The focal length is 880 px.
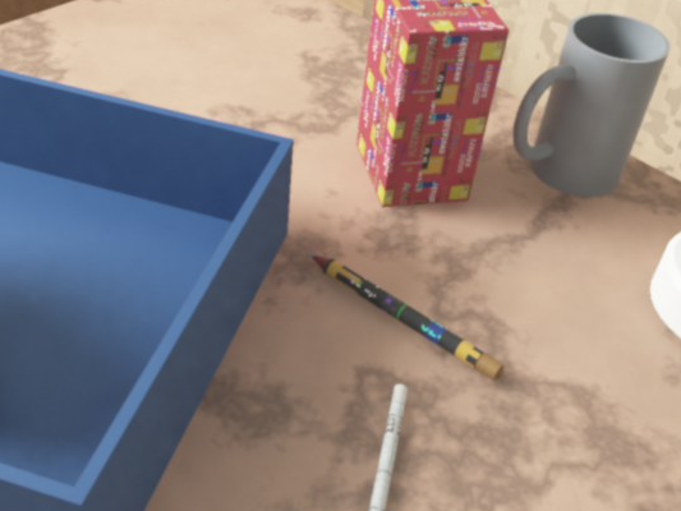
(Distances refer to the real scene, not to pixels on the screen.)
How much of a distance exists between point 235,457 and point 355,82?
37.3cm

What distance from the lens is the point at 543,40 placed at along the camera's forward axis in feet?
3.160

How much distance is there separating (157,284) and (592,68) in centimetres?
30.8

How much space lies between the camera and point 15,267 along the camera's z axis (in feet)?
1.715

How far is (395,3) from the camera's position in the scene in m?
0.536

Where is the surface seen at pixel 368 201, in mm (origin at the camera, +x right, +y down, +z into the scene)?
(19, -37, 604)

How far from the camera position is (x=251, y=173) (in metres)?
0.540

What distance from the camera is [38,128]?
565mm

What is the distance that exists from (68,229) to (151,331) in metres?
0.105

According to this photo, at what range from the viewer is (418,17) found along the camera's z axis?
525 millimetres

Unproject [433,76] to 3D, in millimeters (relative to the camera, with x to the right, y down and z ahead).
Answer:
(57, -110, 535)

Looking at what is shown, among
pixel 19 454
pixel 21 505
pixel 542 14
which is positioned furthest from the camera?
pixel 542 14

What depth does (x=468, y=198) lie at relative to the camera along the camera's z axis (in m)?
0.612

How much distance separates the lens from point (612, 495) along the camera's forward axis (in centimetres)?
44.8

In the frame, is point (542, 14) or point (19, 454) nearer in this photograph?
point (19, 454)

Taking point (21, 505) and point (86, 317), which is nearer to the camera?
point (21, 505)

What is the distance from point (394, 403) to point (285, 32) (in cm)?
41.3

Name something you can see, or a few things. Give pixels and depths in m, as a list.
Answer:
- pen (412,318): 0.513 m
- mug (592,104): 0.581 m
- box (428,87): 0.540 m
